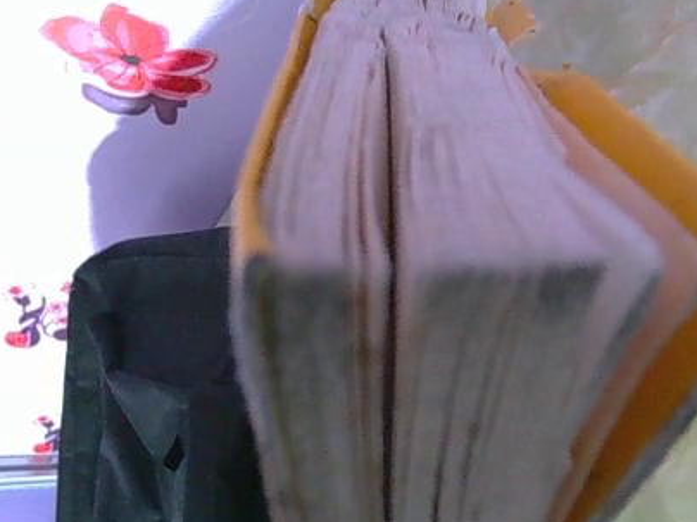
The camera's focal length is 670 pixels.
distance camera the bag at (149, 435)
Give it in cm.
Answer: 42.1 cm
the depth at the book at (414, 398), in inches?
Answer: 1.9 in
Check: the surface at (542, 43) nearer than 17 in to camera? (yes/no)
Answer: yes
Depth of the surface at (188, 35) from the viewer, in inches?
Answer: 19.4 in
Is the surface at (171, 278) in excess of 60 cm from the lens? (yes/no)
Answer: no
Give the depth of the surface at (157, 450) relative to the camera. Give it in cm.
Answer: 41.8 cm
